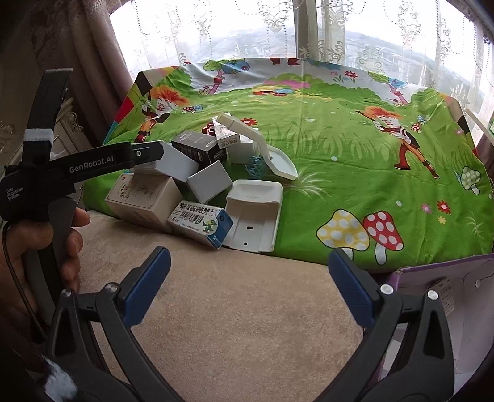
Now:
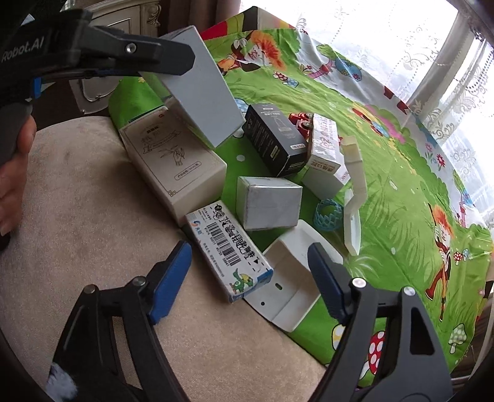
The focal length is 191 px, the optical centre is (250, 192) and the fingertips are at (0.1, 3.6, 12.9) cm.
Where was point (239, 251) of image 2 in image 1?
[201, 213]
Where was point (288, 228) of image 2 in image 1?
[229, 188]
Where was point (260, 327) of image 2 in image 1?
[251, 259]
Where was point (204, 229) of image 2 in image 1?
[179, 217]
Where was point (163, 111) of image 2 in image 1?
[124, 175]
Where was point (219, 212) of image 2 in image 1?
[183, 205]
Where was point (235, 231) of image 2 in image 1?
[195, 206]
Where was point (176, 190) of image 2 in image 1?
[151, 204]
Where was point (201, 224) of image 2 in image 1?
[176, 217]
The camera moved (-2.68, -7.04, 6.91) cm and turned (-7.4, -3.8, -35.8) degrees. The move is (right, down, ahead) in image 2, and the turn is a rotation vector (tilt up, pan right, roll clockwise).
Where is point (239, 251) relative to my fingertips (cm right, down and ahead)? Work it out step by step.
Match in image 1: (201, 213)
Lens distortion: small
Corrected for the turn = (201, 213) rotated by (7.4, 3.8, 35.8) degrees = (218, 161)
Disparity in y = 161 − 251 = -90 px
Pixels from centre = 161 − 192 = -31 px
Depth = (focal length × move down − pixels from centre × move ahead) ÷ disparity = (191 × (-7.04) − (-31) × 6.91) ÷ (-90) = (-1344.64 − (-214.21)) ÷ (-90) = -1130.43 ÷ (-90) = 12.6 cm
Right of the camera ≈ -0.7 cm
Down from the camera ≈ 4.1 cm
Offset = (right, down, depth) − fingertips = (-0.7, 4.1, 12.6) − (0.1, 3.6, 12.9) = (-0.8, 0.5, -0.3) cm
Between the fingers? yes
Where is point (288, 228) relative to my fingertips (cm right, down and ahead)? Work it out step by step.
Match in image 1: (229, 188)
Lens distortion: small
Corrected for the turn = (229, 188) rotated by (7.4, 3.8, 35.8) degrees = (255, 157)
Disparity in y = 157 − 228 = -71 px
Pixels from centre = 157 − 192 = -35 px
Depth = (focal length × move down − pixels from centre × move ahead) ÷ disparity = (191 × (-7.04) − (-35) × 6.91) ÷ (-71) = (-1344.64 − (-241.85)) ÷ (-71) = -1102.79 ÷ (-71) = 15.5 cm
Right of the camera ≈ 3.2 cm
Down from the camera ≈ 3.1 cm
Offset = (right, down, depth) − fingertips = (3.2, 3.1, 15.5) − (0.1, 3.6, 12.9) = (3.1, -0.5, 2.6) cm
Between the fingers? no
